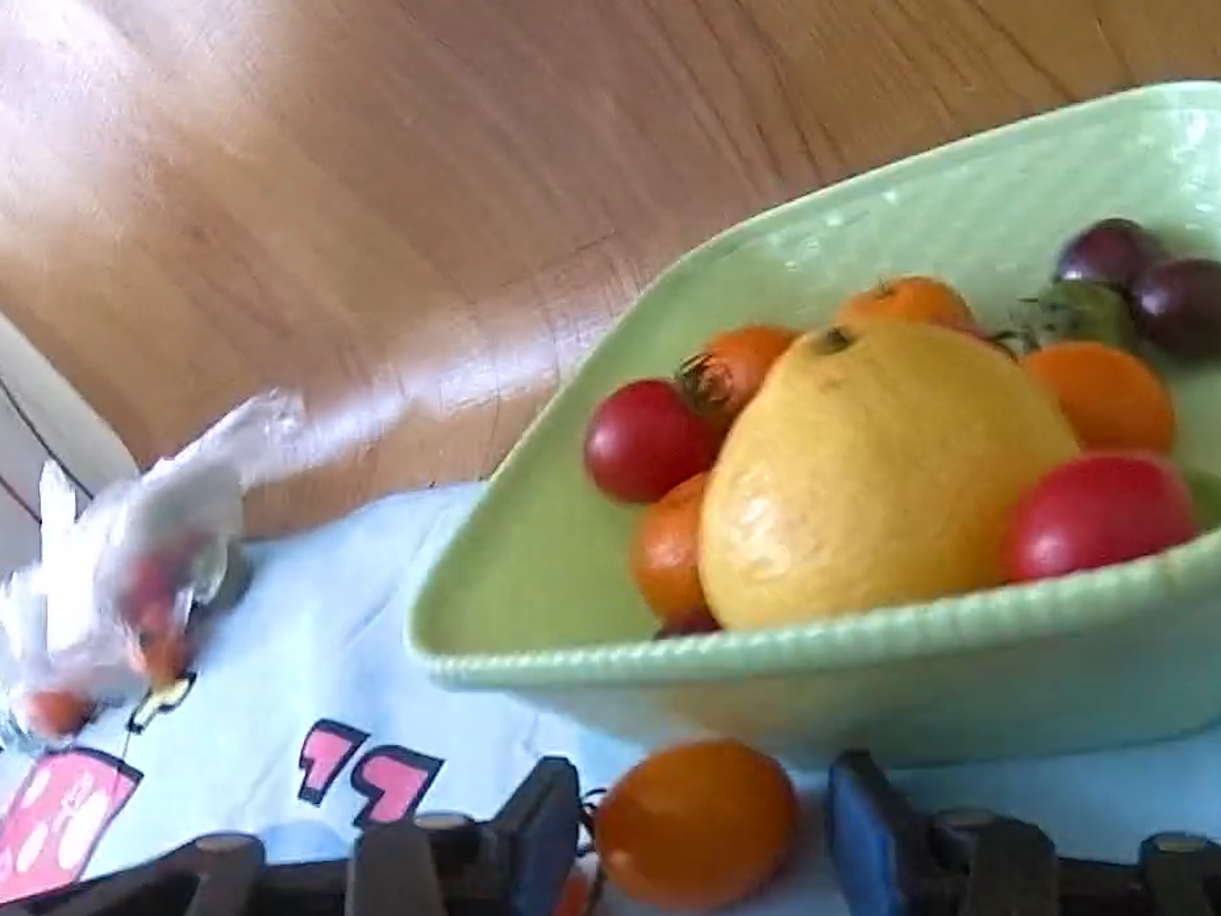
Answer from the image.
For this photo, is the pale green square bowl near (x=528, y=608) or the plastic bag near (x=90, y=625) closer to the camera?
The pale green square bowl
need width of the orange fruit near (x=696, y=828)
No need to be exact.
31 millimetres
